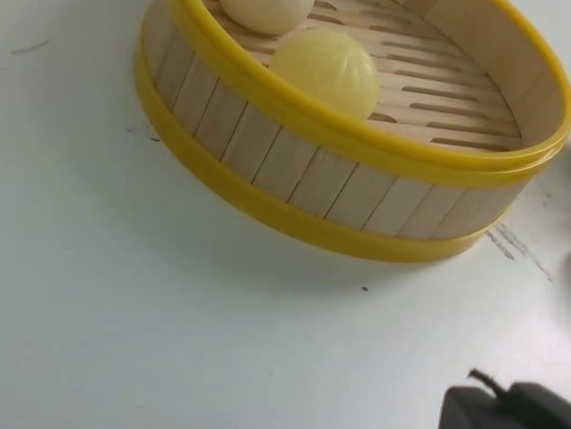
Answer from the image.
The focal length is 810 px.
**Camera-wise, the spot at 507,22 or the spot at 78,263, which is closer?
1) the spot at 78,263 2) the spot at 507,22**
1)

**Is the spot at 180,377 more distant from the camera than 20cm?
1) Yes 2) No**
1)

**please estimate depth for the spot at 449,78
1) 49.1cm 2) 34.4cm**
1)

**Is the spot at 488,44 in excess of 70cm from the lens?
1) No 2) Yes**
1)

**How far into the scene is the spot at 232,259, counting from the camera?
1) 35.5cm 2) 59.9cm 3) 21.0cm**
1)

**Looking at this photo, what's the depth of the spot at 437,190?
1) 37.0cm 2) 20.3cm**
1)

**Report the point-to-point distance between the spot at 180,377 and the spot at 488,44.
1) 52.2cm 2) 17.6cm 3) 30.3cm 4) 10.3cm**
3)

